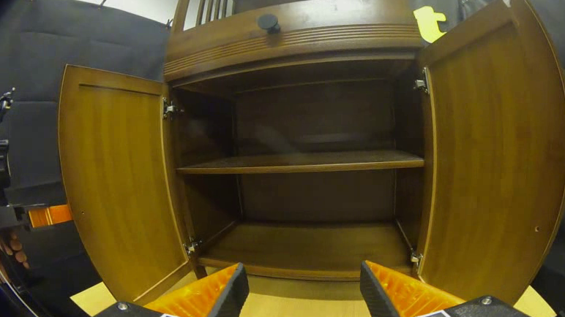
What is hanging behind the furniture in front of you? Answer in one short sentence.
Dark sheeting hangs behind the furniture.
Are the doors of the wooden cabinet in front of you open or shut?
Both wide open
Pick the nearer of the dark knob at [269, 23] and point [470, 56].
Point [470, 56], by the look of it.
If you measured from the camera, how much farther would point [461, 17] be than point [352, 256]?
About 31.5cm further away.
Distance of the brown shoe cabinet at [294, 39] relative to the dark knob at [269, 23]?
Close to 6.2cm.
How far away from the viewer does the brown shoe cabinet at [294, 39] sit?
Maybe 40.6cm.
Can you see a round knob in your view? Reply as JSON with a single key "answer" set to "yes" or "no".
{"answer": "yes"}
